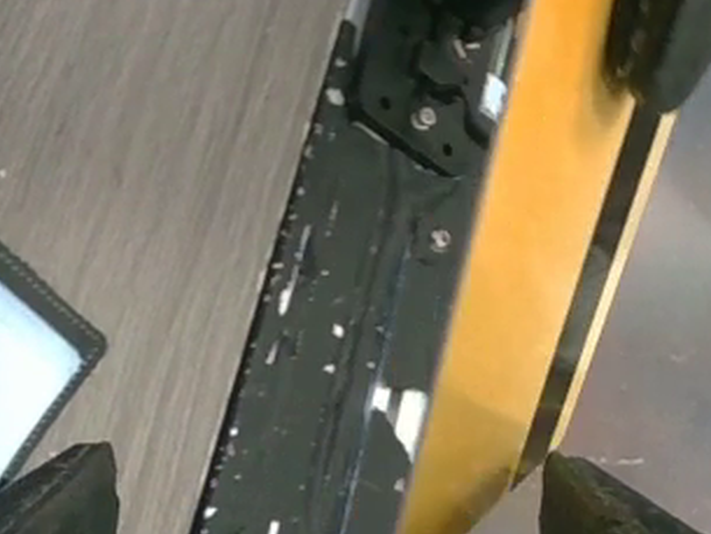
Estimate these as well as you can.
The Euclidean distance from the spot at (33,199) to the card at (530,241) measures 25.8cm.
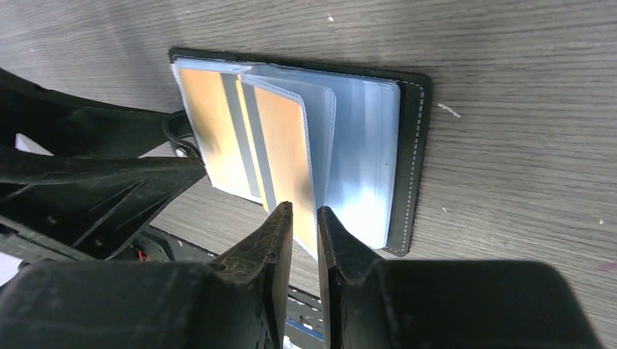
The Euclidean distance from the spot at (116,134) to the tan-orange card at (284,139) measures 12.7cm.
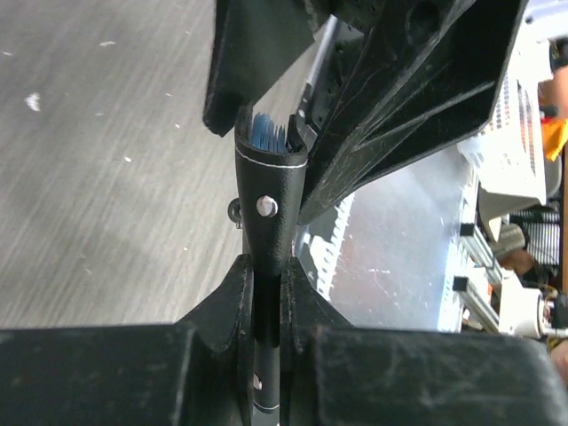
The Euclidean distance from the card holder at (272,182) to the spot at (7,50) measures 19.6cm.
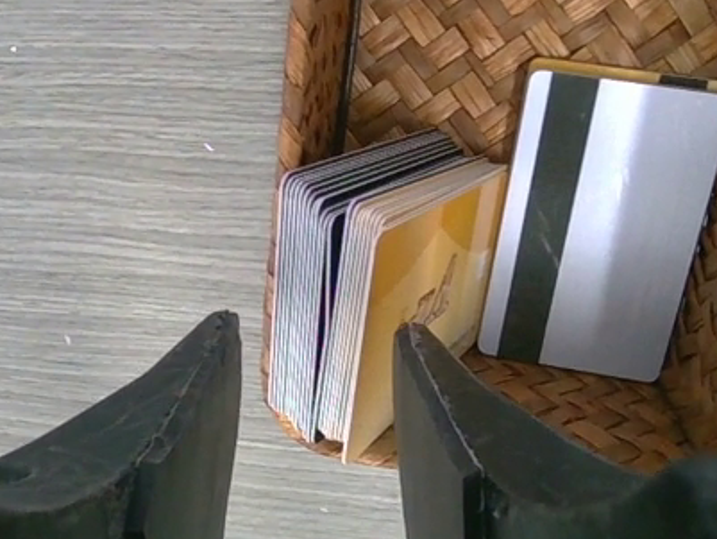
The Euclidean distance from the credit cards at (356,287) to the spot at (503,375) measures 9.0cm.
